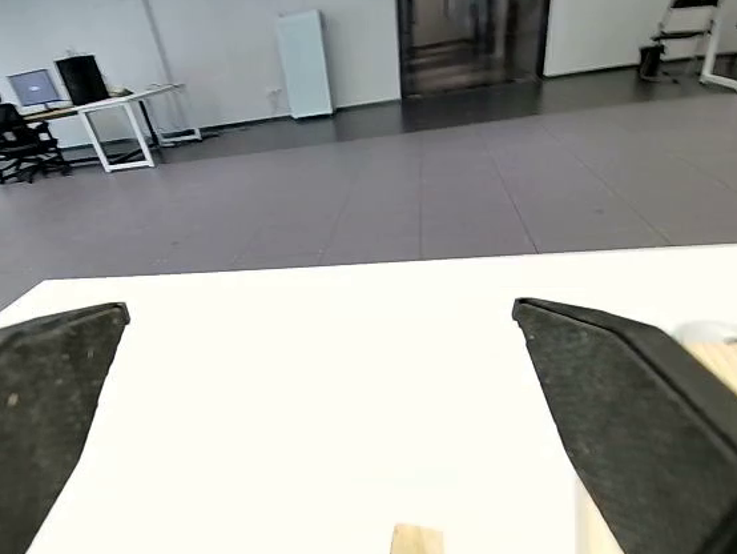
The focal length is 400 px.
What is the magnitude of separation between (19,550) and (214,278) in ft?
1.551

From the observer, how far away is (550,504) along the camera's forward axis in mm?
213

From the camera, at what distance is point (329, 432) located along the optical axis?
27.5 cm

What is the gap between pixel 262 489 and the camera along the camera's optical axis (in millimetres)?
241

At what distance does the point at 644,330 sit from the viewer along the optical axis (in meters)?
0.067

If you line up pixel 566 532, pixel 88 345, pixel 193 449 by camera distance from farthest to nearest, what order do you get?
pixel 193 449, pixel 566 532, pixel 88 345

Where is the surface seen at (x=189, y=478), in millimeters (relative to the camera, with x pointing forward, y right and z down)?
(255, -119, 134)

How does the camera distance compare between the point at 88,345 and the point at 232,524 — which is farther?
the point at 232,524

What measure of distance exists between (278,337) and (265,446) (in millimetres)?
128

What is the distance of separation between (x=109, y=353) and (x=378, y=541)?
18.0 centimetres

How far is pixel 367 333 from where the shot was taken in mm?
368

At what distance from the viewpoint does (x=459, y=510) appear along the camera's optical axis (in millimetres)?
213

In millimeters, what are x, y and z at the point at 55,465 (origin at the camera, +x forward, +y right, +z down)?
(66, -55, 33)

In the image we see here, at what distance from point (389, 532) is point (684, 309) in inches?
11.57

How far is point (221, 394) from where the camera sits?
324 mm

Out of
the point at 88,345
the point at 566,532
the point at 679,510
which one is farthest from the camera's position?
the point at 566,532

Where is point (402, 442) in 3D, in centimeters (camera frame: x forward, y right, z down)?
(25.7, 2.2, 10.8)

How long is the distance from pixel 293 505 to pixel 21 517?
0.196 m

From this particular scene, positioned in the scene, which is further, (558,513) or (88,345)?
(558,513)

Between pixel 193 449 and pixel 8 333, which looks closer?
pixel 8 333

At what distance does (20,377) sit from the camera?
61mm

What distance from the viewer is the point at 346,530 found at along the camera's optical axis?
21.0 centimetres

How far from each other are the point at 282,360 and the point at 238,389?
0.148ft
